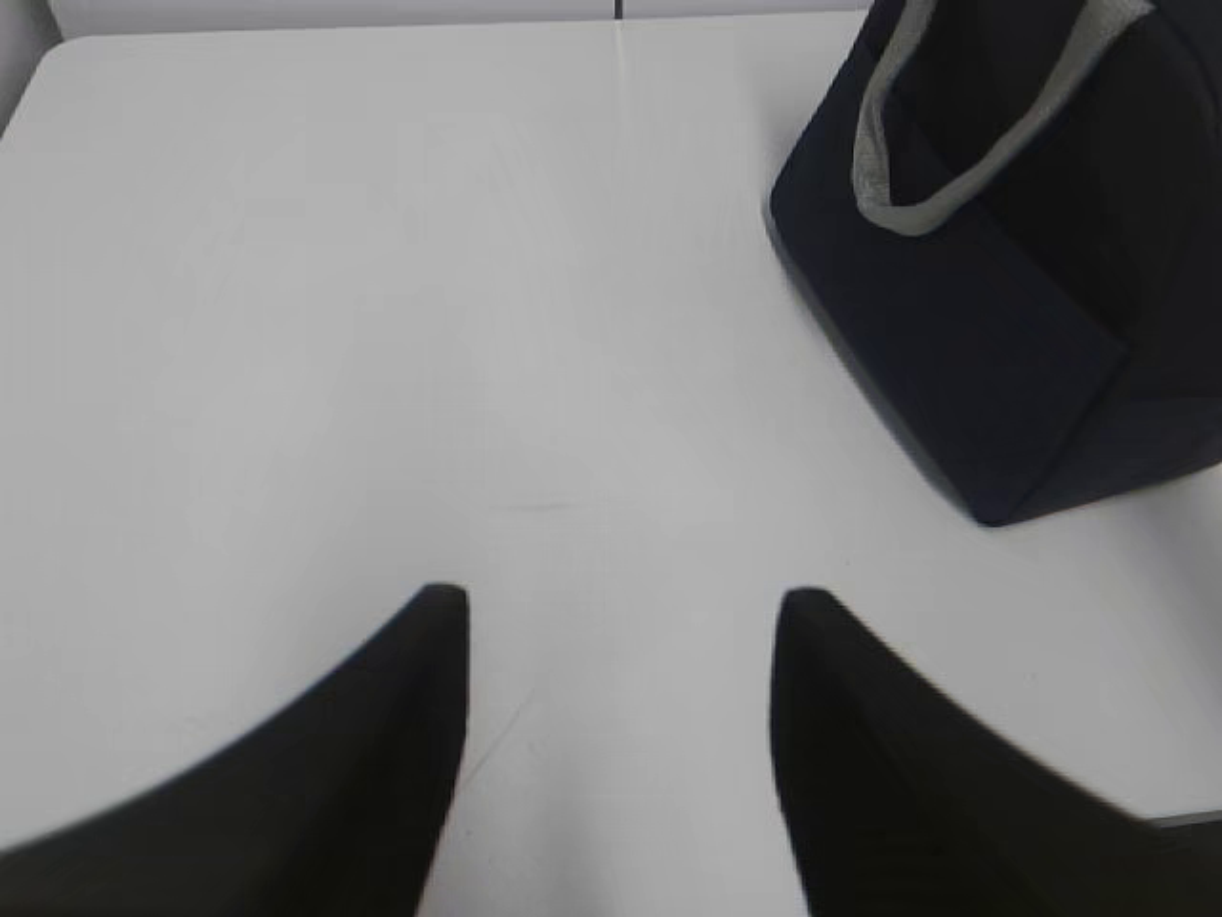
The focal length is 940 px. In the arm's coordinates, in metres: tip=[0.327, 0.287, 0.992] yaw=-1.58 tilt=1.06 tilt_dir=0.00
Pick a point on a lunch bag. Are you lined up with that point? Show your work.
Lunch bag: pixel (1012, 287)
Going straight down, the gripper lands: below the image
Error right in the image ≈ 0.152 m
Error up in the image ≈ 0.228 m
Image right, in the arm's axes = (cos(yaw), sin(yaw)) = (cos(-1.58), sin(-1.58)) = (-0.009, -1.000)
Image up, in the arm's axes = (-sin(yaw), cos(yaw)) = (1.000, -0.009)
Move = error right × image right + error up × image up = 0.152 × (-0.009, -1.000) + 0.228 × (1.000, -0.009) = (0.227, -0.154) m
Target = tip + move = (0.327, 0.287) + (0.227, -0.154) = (0.554, 0.133) m
Distance to move = √(0.227² + (-0.154)²) = 0.274 m
Lined up (within 0.02 m)? 0.274 ≥ 0.02, so no
